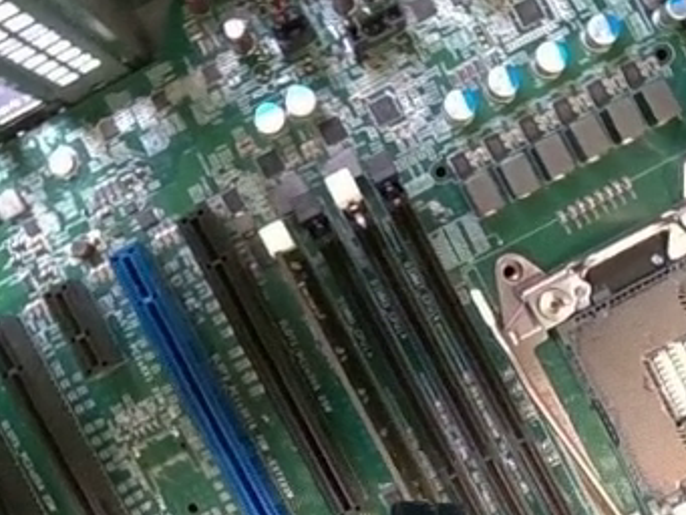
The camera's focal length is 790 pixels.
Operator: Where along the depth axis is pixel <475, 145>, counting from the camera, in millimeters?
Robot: 212 millimeters
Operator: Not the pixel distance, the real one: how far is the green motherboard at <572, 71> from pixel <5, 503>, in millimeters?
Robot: 189 millimeters
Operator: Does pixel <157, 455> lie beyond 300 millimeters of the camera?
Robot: nope
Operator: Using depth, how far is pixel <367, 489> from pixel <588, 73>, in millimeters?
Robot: 126 millimeters
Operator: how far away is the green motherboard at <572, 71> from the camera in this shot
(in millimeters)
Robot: 211 millimeters
